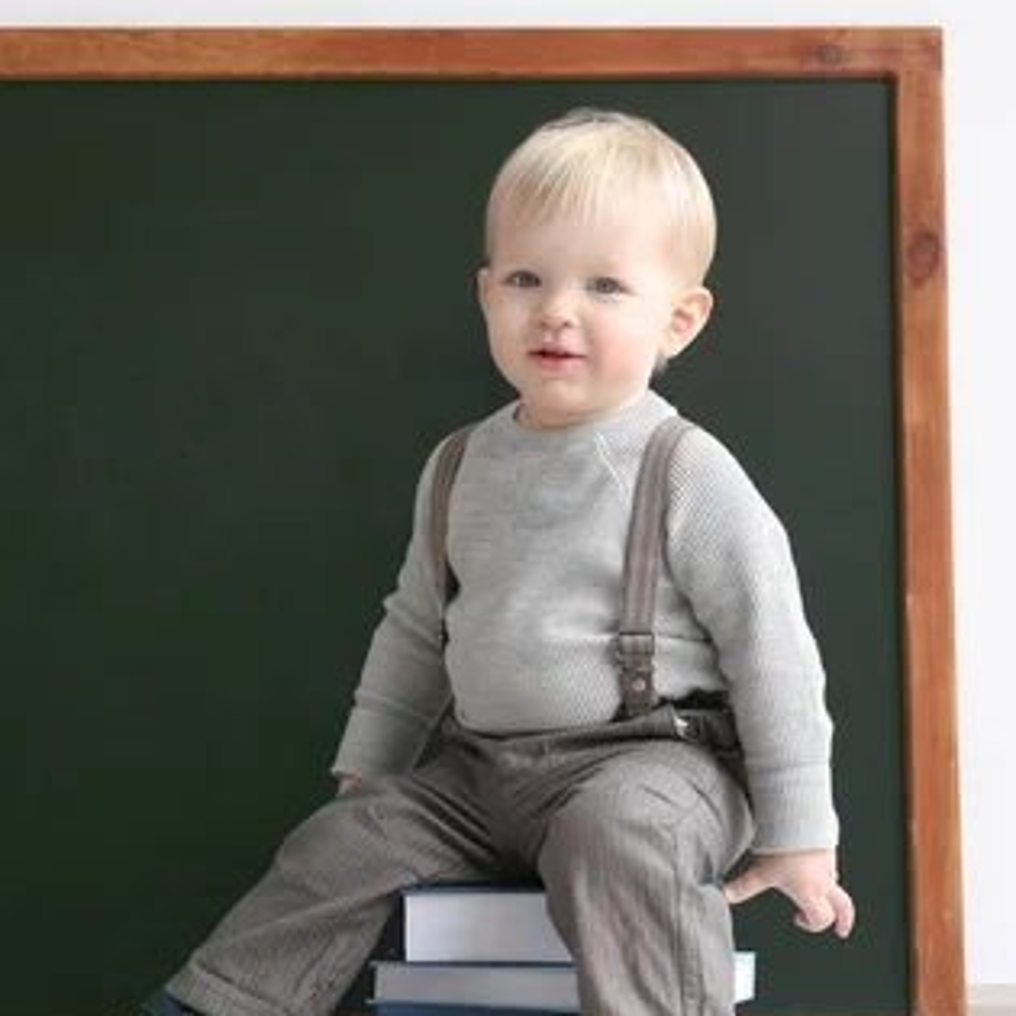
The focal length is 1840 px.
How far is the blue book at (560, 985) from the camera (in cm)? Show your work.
Opposite edges: (373, 990), (754, 978)
Physical span ≈ 28.3 cm
Span in the image = √((754 - 373)² + (990 - 978)²) = 381 px
Distance = focal length · physical span / span in the image = 1840 · 28.3 / 381 = 136.7 cm
